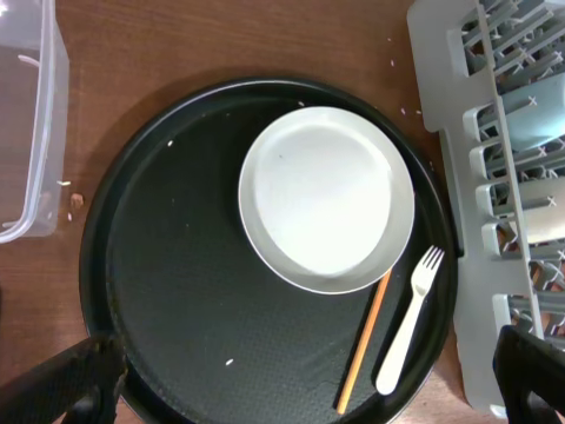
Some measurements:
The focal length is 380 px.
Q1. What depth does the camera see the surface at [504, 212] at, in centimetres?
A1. 35.1 centimetres

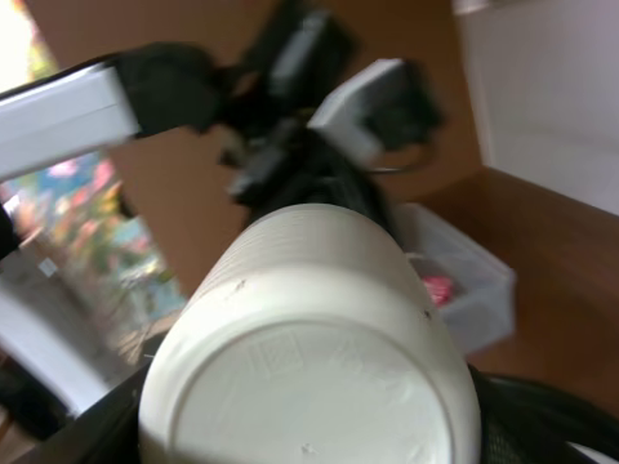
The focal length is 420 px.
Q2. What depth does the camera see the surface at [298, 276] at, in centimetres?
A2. 6.6 centimetres

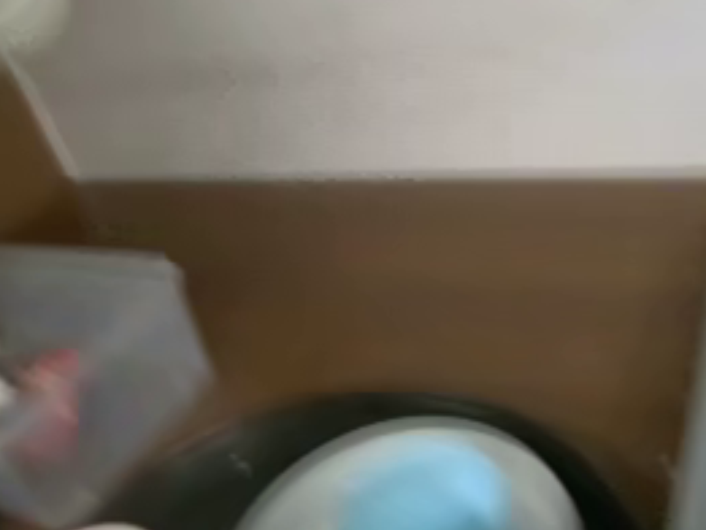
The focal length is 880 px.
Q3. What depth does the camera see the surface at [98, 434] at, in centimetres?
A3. 59.5 centimetres

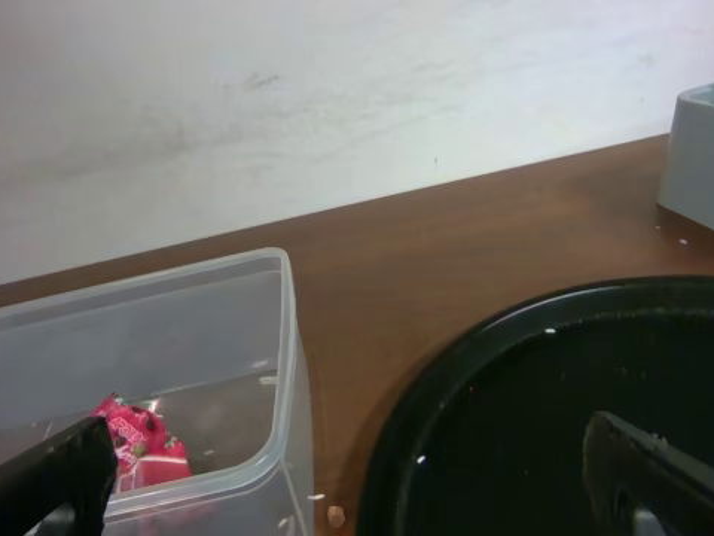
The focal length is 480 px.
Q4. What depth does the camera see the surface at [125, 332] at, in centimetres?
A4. 34.7 centimetres

